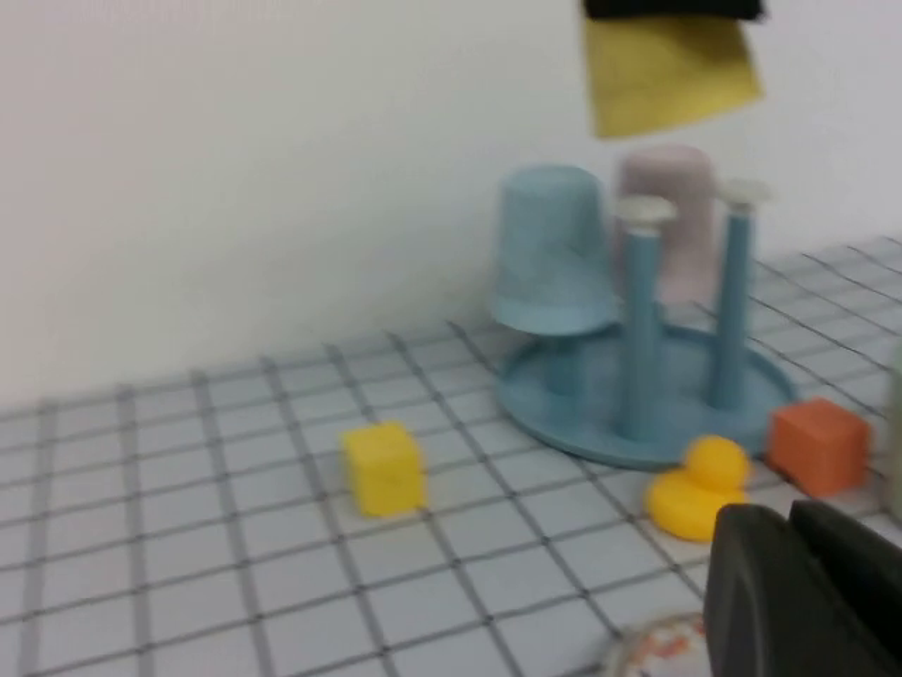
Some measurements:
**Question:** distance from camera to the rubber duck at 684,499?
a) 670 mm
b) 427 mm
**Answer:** b) 427 mm

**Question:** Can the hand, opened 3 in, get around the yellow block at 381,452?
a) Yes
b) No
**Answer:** a) Yes

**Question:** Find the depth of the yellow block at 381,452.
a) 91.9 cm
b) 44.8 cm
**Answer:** b) 44.8 cm

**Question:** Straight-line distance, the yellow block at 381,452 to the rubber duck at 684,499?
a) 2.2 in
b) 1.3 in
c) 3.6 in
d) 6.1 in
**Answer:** d) 6.1 in

